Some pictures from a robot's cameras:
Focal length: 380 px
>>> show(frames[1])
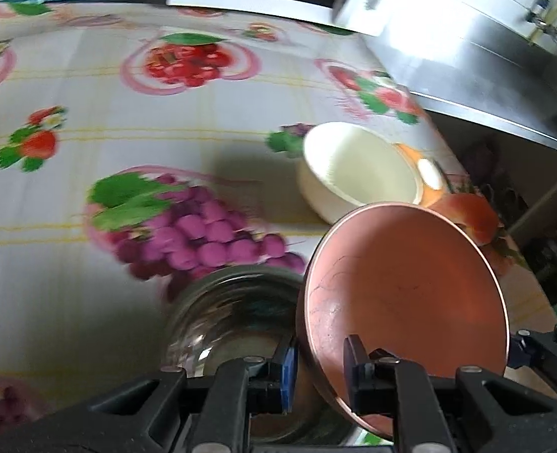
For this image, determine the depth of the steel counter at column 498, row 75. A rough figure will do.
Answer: about 92cm
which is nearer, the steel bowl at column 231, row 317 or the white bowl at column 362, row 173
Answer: the steel bowl
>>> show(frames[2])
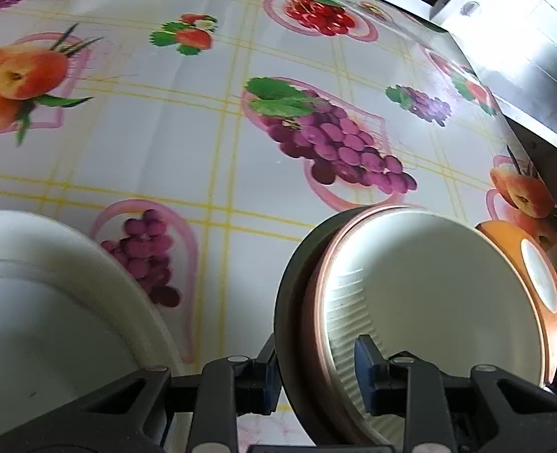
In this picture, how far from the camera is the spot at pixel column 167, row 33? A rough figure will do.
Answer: about 37cm
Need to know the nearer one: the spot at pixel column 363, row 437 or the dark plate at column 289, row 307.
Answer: the spot at pixel column 363, row 437
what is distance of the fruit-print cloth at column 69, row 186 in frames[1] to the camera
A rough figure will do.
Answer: about 30cm
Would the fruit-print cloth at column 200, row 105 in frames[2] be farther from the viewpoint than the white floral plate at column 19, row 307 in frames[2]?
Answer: yes
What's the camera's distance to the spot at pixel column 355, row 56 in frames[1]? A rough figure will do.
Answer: about 61cm
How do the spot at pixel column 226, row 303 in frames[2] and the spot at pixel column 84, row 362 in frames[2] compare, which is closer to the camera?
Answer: the spot at pixel column 84, row 362 in frames[2]
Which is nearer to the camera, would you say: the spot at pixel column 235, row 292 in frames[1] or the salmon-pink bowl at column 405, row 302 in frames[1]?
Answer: the salmon-pink bowl at column 405, row 302 in frames[1]
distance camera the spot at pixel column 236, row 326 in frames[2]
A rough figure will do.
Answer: about 23cm
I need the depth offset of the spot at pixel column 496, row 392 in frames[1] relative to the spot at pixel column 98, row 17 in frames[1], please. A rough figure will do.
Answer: about -41cm
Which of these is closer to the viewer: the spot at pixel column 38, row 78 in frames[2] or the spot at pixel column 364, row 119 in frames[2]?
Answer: the spot at pixel column 38, row 78 in frames[2]
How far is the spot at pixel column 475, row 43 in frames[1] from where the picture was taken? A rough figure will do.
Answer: about 109cm
